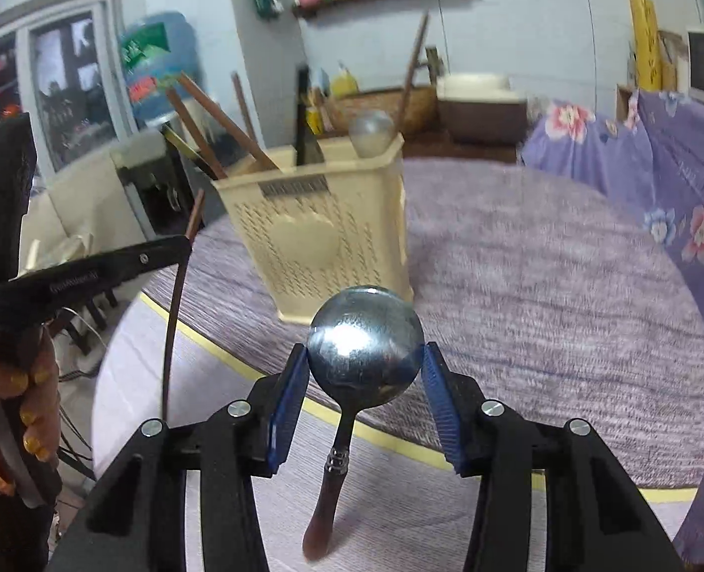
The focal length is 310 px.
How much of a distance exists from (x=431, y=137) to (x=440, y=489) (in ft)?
2.713

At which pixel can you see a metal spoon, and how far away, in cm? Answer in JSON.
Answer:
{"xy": [365, 345], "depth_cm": 11.2}

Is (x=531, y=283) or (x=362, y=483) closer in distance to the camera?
(x=362, y=483)

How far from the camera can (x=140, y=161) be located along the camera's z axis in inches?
32.19

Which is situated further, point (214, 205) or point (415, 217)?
point (214, 205)

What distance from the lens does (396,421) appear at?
20.4cm

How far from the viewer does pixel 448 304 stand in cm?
28.2

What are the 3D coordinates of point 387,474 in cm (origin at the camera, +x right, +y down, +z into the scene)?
(2.2, 12.5, 17.4)

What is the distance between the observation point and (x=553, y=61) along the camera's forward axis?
70.6 centimetres

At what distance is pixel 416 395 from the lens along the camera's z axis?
0.714ft

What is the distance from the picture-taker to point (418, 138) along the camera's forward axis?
763 mm

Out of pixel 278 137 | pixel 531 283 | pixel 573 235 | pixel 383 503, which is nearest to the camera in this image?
pixel 383 503

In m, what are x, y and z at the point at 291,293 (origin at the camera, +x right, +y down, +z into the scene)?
(-0.056, 0.008, 0.283)

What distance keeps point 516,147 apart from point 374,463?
0.757 meters

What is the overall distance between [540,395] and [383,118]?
248 millimetres

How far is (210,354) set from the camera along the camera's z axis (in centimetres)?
29.0

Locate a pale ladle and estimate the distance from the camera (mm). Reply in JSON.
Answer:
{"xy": [371, 133], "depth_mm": 220}

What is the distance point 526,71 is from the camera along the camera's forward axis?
78.3 cm

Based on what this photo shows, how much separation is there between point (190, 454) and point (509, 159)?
805 millimetres
